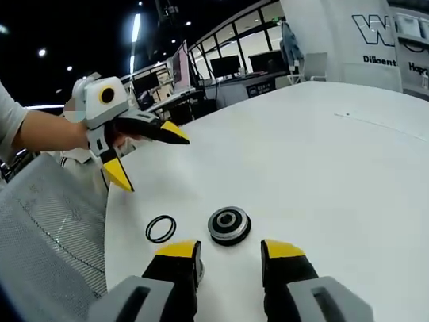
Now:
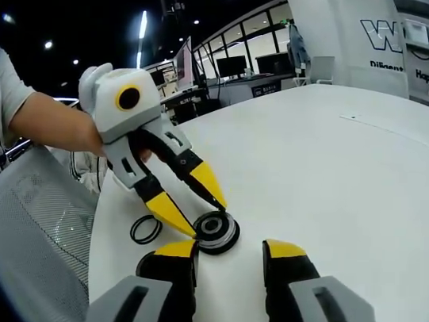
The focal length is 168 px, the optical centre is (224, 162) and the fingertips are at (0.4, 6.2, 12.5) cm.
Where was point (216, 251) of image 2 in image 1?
[229, 243]
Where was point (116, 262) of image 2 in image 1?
[133, 261]
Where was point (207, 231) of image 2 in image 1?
[222, 225]
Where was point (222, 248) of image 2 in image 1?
[234, 240]
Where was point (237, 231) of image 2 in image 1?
[249, 225]
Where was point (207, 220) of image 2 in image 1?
[222, 215]
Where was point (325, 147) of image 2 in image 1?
[322, 145]
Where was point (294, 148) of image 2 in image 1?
[293, 146]
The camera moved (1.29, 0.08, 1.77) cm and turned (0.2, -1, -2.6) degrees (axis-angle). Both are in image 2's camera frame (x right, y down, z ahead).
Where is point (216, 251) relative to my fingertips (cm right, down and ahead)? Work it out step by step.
In image 1: (229, 243)
Lens distortion: too large to triangulate
Depth ≈ 13.2 cm
Right of the camera ≈ -0.7 cm
Down from the camera ≈ 7.8 cm
Offset = (right, down, depth) - fingertips = (-0.7, 7.8, 13.2) - (0.4, 6.2, 12.5) = (-1.1, 1.6, 0.7) cm
Between the fingers? maybe
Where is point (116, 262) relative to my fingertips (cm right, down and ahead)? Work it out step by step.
In image 1: (133, 261)
Lens distortion: too large to triangulate
Depth ≈ 13.7 cm
Right of the camera ≈ -12.4 cm
Down from the camera ≈ 11.5 cm
Offset = (right, down, depth) - fingertips = (-12.4, 11.5, 13.7) - (0.4, 6.2, 12.5) = (-12.8, 5.3, 1.2) cm
Between the fingers? no
